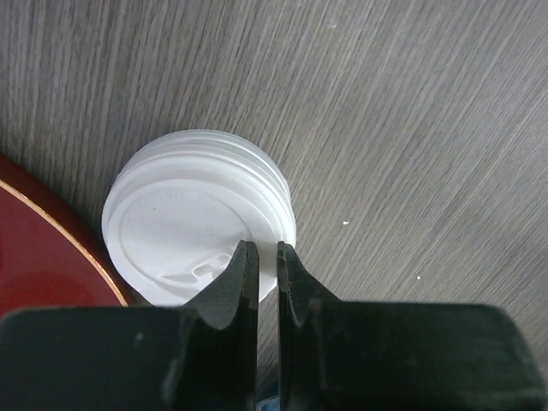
[request] The surface at (354, 217) or the surface at (235, 236), which one's closer?
[reply] The surface at (235, 236) is nearer.
[request] how far between the surface at (365, 85) and the surface at (300, 223)
(Unit: mm)
[reply] About 79mm.
[request] The surface at (205, 27) — depth (mm)?
[reply] Maybe 136mm.
